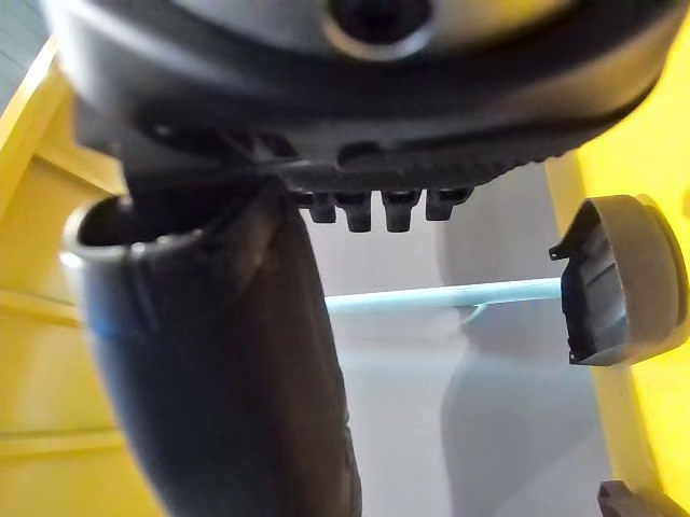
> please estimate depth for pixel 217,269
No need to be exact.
5 centimetres, roughly.
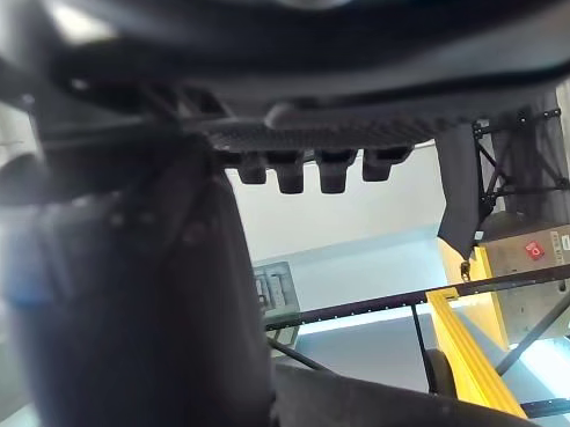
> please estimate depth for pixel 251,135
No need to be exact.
7 centimetres, roughly.
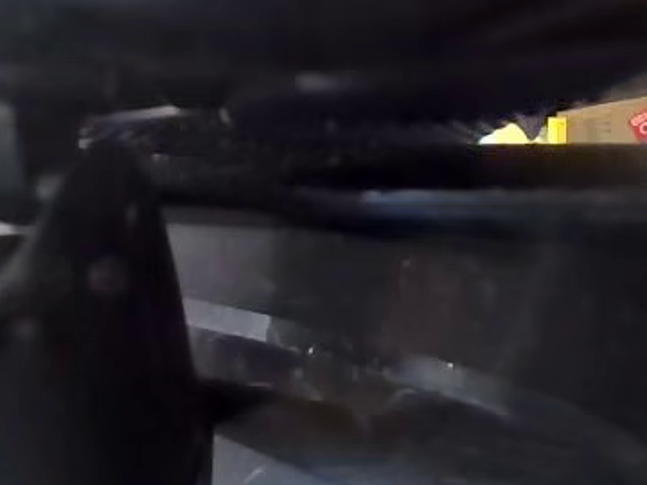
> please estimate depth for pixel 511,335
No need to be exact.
7 centimetres, roughly.
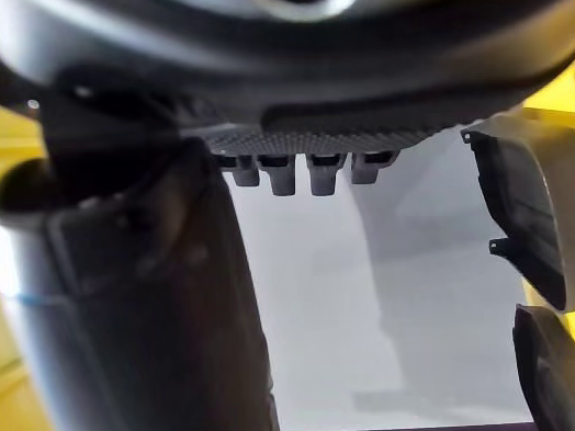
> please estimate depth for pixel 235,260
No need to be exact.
7 centimetres, roughly.
